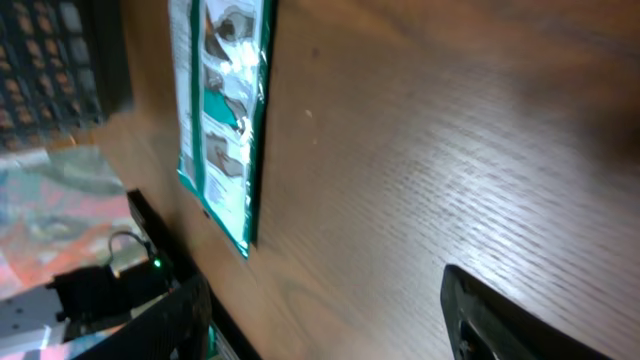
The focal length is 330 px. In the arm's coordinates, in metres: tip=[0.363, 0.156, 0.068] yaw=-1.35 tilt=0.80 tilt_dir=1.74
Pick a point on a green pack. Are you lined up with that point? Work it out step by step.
Green pack: pixel (221, 28)
Spot straight below the gripper: (447, 208)
Error right in the image ≈ -0.159 m
Error up in the image ≈ 0.078 m
Image right, in the arm's axes = (cos(yaw), sin(yaw)) = (cos(-1.35), sin(-1.35)) = (0.219, -0.976)
Image up, in the arm's axes = (-sin(yaw), cos(yaw)) = (0.976, 0.219)
Move = error right × image right + error up × image up = -0.159 × (0.219, -0.976) + 0.078 × (0.976, 0.219) = (0.041, 0.172) m
New position = tip + move = (0.363, 0.156) + (0.041, 0.172) = (0.404, 0.328) m
Length of the move = √(0.041² + 0.172²) = 0.177 m
Lined up (within 0.02 m)? 0.177 ≥ 0.02, so no
